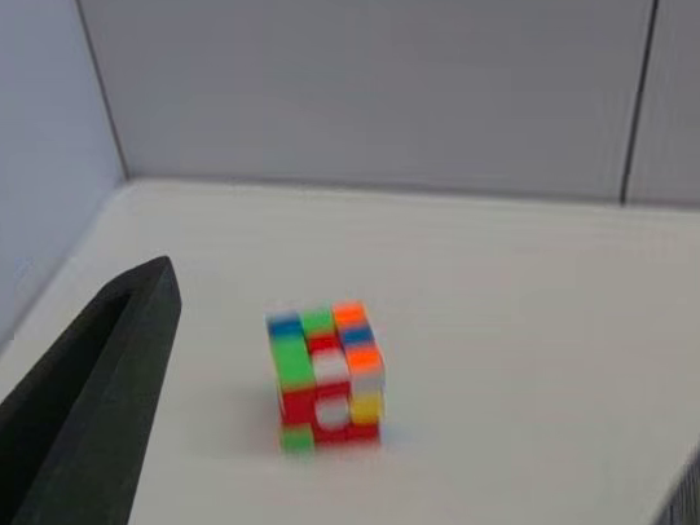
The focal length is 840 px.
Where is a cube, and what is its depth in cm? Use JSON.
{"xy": [328, 358], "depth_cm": 44.4}
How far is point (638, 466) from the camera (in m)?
0.46
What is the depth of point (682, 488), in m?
0.34
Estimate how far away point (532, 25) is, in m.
0.57
